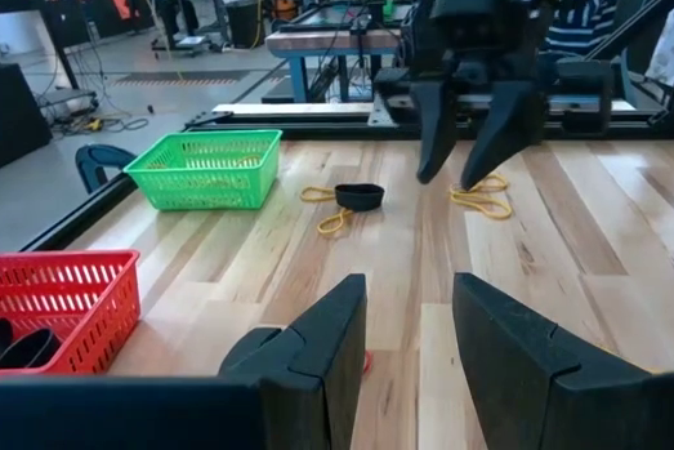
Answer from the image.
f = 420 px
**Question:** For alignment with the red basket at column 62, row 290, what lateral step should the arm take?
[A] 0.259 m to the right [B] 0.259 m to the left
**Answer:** B

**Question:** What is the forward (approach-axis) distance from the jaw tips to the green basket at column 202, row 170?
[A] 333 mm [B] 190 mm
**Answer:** A

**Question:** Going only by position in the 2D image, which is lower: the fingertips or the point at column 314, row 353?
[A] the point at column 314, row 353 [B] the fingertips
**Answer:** A

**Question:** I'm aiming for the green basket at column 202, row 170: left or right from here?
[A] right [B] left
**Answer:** B

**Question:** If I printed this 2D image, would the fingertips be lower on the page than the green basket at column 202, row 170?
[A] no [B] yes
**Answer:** B

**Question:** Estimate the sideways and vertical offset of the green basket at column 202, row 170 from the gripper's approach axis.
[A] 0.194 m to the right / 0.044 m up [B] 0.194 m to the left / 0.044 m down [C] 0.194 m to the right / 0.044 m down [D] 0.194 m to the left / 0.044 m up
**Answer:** B

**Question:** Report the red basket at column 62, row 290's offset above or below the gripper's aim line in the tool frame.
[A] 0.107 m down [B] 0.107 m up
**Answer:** A

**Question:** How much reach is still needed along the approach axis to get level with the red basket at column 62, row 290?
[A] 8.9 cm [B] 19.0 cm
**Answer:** B

